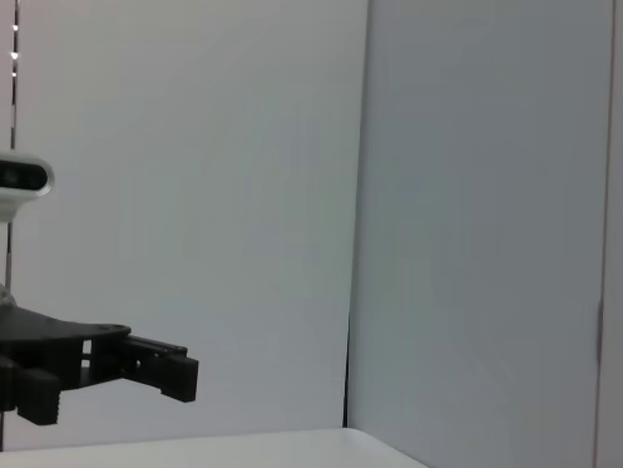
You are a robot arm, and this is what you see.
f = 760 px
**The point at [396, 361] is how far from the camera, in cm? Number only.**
88.0

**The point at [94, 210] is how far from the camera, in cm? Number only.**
80.2

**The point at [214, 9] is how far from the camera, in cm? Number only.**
85.6

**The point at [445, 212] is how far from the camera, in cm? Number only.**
80.9

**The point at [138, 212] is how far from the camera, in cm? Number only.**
82.6

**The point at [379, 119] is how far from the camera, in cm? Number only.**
92.8

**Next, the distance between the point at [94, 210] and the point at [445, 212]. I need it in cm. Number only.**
37.2

